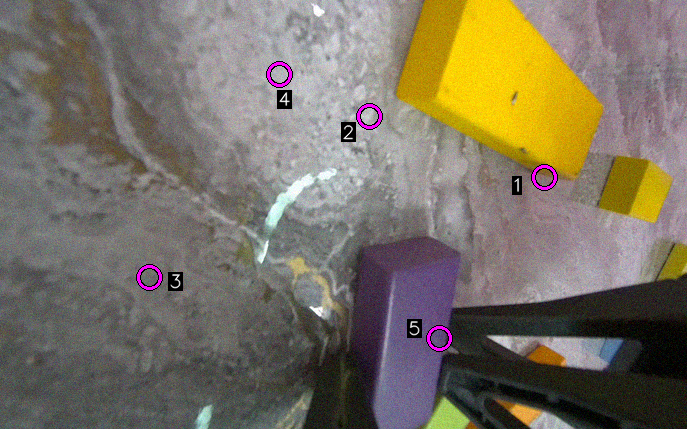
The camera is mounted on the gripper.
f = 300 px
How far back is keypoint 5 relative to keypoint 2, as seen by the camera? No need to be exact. 2 cm
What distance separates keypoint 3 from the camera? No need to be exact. 6 cm
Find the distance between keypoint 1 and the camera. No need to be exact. 14 cm
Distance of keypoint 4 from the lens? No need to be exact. 6 cm
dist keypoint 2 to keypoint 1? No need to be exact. 10 cm
